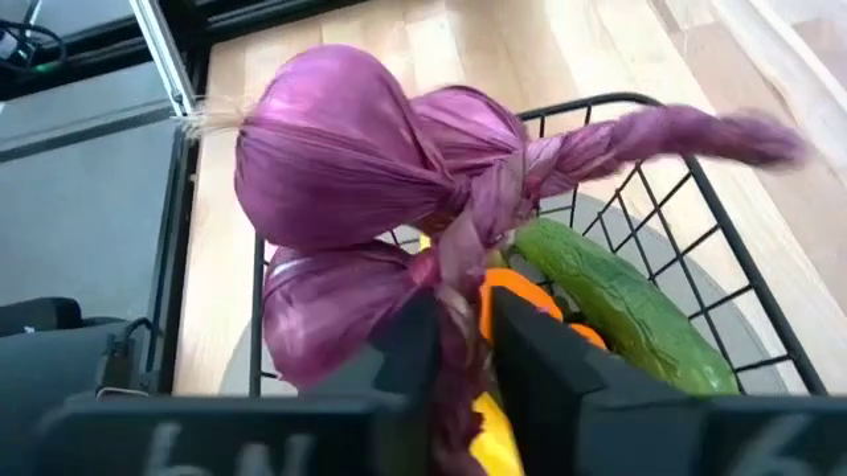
[request] Panning which way, right or left, would carry the cucumber seen at column 639, row 321 out of view before it ever reaches the centre?
(a) left
(b) right
[reply] a
[request] Where, right or left, would the basket seen at column 584, row 210 be in a left-right mirrored copy of the picture?
(a) right
(b) left
[reply] b
